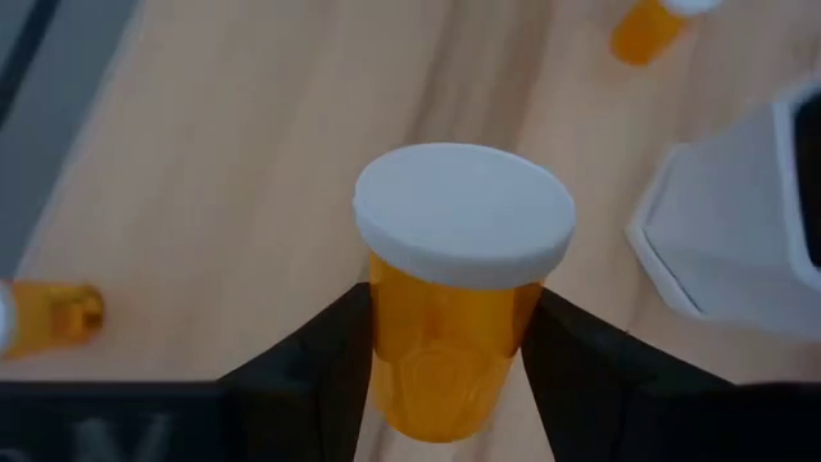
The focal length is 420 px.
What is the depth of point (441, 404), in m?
0.093
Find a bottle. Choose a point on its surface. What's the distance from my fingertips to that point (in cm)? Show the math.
Where the fingertips would meet: at (451, 307), depth ~ 11.0 cm
Bottle: at (49, 312), depth ~ 21.2 cm
Ahead = object depth - fingertip depth = 21.2 - 11.0 = 10.2 cm
Right of the fingertips ~ -19.8 cm
Down from the fingertips ~ 2.1 cm
Total distance = sqrt(ahead**2 + right**2 + down**2) = sqrt(10.2**2 + (-19.8)**2 + 2.1**2) = 22.4 cm
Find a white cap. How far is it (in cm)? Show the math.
Location: (466, 212)
Edge pixels: (354, 202), (572, 229)
Span in the image = sqrt((572 - 354)**2 + (229 - 202)**2) = 220 px
Actual span ~ 4.1 cm
Distance from the camera = focal length * actual span / span in the image = 420 * 4.1 / 220 = 7.8 cm
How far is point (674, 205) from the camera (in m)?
0.253
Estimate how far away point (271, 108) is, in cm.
26.6
